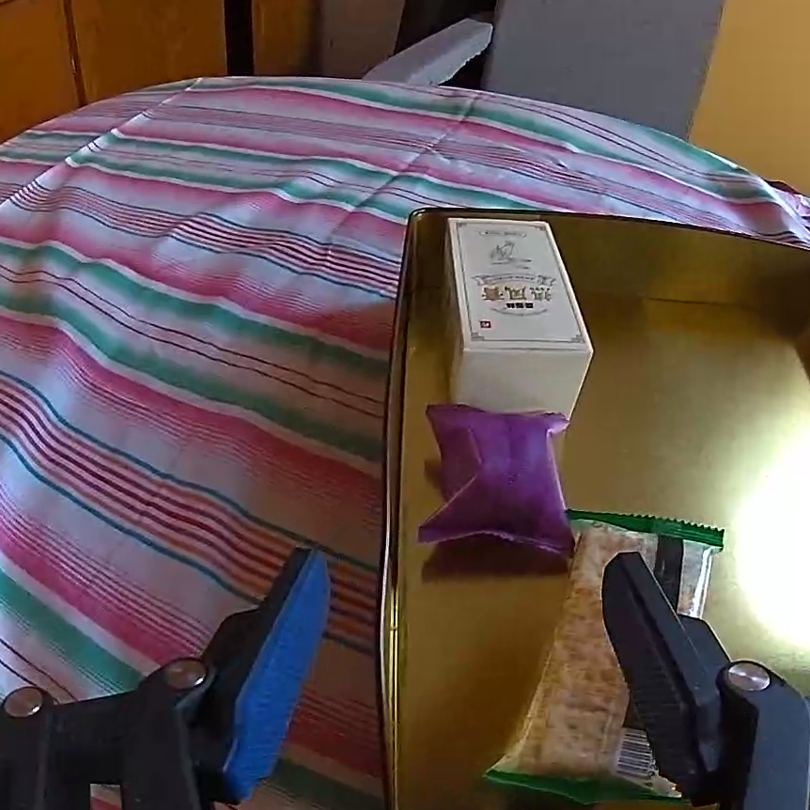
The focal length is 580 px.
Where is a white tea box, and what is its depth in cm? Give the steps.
Position in the image: (521, 354)
Edge pixels: (455, 318), (581, 316)
Apparent size = √((581 − 455)² + (318 − 316)²) = 126 px
Actual size ≈ 5.2 cm
Distance from the camera = focal length × actual size / apparent size = 580 × 5.2 / 126 = 23.9 cm
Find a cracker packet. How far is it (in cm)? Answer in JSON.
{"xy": [579, 744], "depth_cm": 14.1}
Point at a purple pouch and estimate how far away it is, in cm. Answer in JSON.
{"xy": [501, 486], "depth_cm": 20.0}
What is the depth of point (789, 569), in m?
0.219
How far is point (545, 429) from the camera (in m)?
0.216
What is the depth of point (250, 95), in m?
0.507
